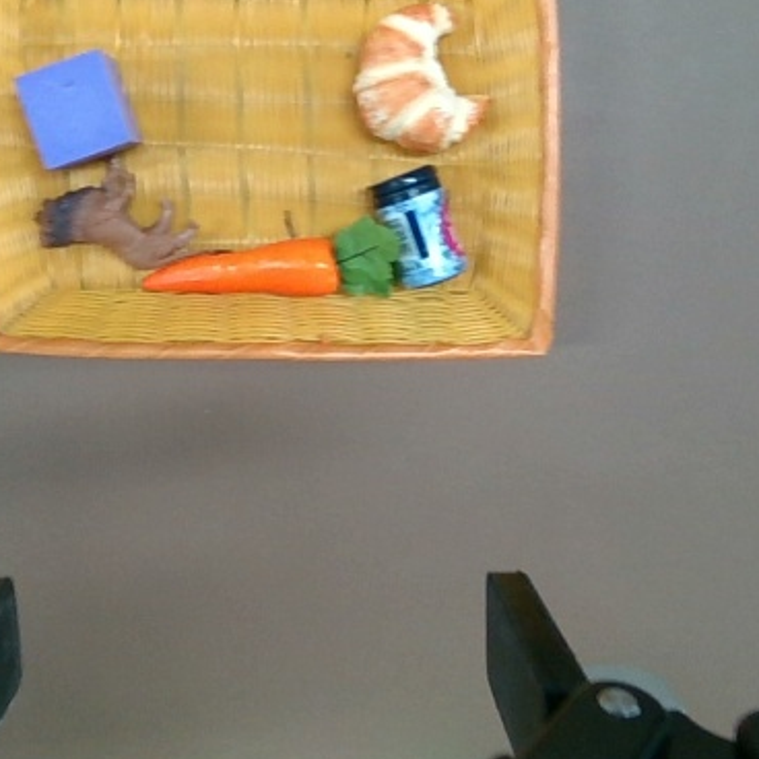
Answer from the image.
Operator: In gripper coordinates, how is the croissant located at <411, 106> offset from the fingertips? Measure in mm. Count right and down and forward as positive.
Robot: (84, -143, 392)
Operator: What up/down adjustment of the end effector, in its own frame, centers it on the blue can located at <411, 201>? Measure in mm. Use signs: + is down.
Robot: -80
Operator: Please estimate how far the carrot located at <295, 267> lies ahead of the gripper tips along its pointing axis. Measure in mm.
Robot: 411
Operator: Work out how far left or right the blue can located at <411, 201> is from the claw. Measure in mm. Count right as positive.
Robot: 85
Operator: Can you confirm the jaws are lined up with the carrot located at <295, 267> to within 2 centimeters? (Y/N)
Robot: N
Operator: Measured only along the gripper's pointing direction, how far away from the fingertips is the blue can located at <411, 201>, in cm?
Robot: 39.5
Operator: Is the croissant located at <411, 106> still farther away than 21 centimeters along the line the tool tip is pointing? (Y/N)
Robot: Y
